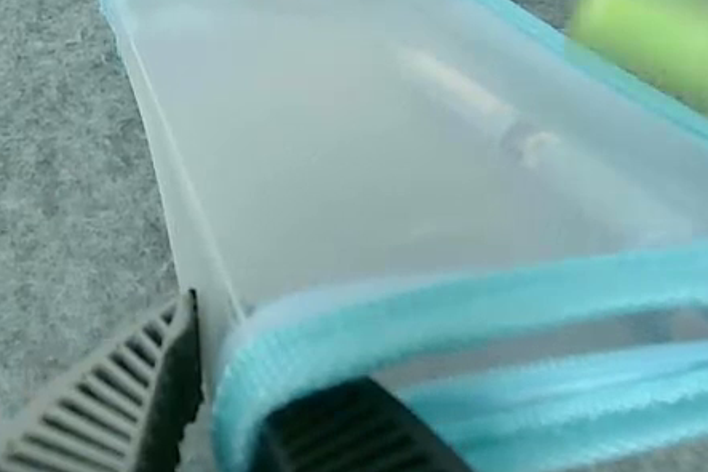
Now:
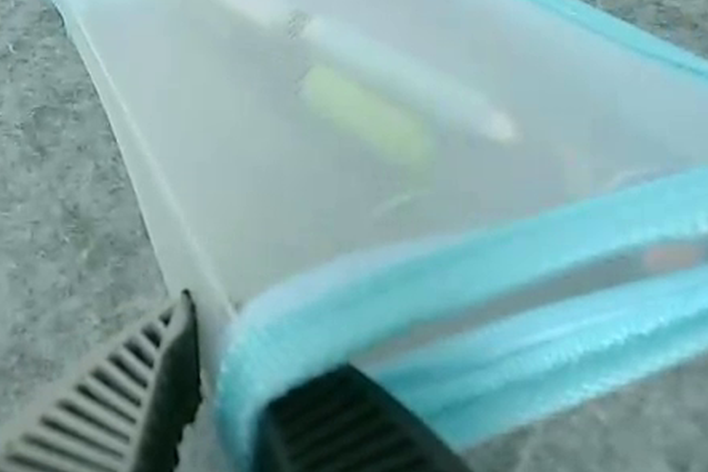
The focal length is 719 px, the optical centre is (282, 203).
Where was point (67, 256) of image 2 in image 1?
[147, 267]
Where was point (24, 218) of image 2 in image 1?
[106, 225]
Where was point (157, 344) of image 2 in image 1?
on the gripper
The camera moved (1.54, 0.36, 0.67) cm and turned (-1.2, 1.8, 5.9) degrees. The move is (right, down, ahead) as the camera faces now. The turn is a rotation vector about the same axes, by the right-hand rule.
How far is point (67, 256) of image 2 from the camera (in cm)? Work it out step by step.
Match in image 1: (147, 267)
Lens distortion: small
Corrected for the turn = (147, 267) rotated by (1.2, -1.8, -5.9) degrees = (130, 267)
Disparity in x = 130 - 67 = 63 px
Pixels from centre = 130 - 282 = -152 px
Depth = (focal length * move right - pixels from centre * move ahead) / disparity = (719 * 1.54 - (-152) * 0.67) / 63 = (1107.26 - (-101.84)) / 63 = 1209.1 / 63 = 19.2 cm
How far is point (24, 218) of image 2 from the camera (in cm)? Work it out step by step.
Match in image 1: (106, 225)
Lens distortion: small
Corrected for the turn = (106, 225) rotated by (1.2, -1.8, -5.9) degrees = (84, 229)
Disparity in x = 84 - 24 = 60 px
Pixels from centre = 84 - 282 = -198 px
Depth = (focal length * move right - pixels from centre * move ahead) / disparity = (719 * 1.54 - (-198) * 0.67) / 60 = (1107.26 - (-132.66)) / 60 = 1239.92 / 60 = 20.7 cm
